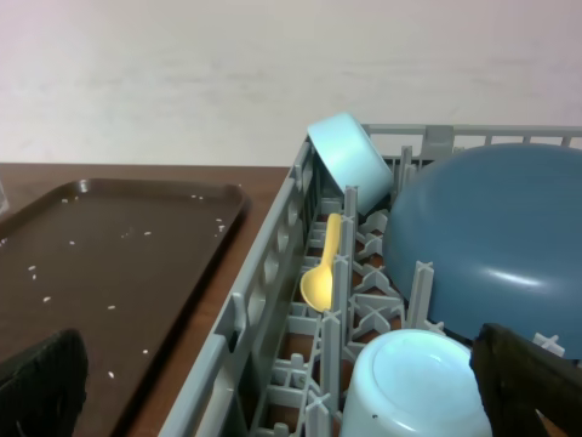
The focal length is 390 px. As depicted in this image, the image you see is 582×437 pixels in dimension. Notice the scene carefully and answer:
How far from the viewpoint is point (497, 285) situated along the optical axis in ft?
0.80

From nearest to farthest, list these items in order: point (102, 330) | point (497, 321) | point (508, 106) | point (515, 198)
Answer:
point (497, 321), point (515, 198), point (102, 330), point (508, 106)

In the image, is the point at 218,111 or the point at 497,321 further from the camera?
the point at 218,111

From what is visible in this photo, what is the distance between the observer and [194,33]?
0.55m

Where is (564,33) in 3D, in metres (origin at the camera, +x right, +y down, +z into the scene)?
(0.334, -0.226, 0.493)

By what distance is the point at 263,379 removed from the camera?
261mm

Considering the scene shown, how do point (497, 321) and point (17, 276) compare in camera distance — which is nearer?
point (497, 321)

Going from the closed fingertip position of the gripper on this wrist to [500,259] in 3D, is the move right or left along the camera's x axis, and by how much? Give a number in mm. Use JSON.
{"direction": "right", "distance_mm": 135}

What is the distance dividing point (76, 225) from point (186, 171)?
0.20 metres

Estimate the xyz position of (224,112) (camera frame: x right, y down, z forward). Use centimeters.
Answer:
(-10.2, -16.4, 60.2)

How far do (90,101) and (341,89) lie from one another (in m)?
0.41

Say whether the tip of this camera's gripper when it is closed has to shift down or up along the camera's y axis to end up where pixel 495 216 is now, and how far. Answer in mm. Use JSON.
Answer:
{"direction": "up", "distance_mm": 36}

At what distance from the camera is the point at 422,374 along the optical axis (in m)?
0.16

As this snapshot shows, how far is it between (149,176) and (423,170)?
1.456ft

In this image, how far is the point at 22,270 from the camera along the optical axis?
0.41 m

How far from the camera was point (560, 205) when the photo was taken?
273mm

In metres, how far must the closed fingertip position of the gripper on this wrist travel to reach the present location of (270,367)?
0.20

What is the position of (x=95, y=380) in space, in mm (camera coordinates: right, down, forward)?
(-148, 122, 288)

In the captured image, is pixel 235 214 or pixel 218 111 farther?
pixel 218 111

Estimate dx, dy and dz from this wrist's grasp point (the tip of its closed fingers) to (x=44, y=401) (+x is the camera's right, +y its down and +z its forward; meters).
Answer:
(-0.047, 0.004, -0.015)

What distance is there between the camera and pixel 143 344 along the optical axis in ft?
1.05

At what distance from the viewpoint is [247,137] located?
2.029 feet

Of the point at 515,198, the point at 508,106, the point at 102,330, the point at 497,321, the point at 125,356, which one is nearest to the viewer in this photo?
the point at 497,321

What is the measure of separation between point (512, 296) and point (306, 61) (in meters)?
0.42

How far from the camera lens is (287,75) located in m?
0.56

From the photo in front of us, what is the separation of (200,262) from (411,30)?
39.6 centimetres
